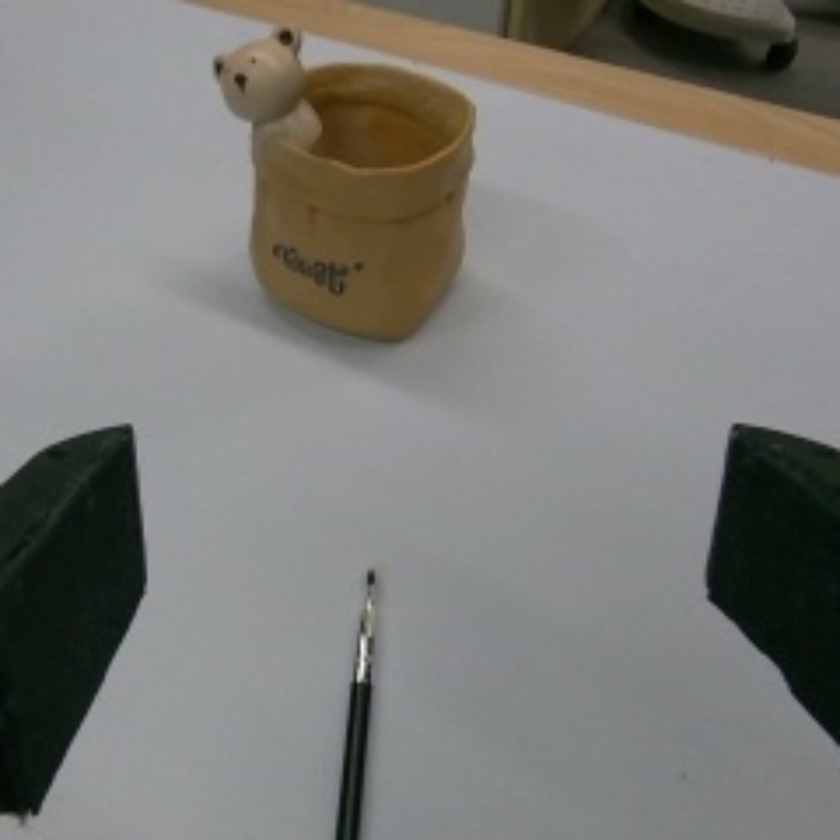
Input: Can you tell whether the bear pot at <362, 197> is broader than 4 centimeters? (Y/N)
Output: Y
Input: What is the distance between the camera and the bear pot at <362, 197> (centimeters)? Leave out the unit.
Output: 24.6
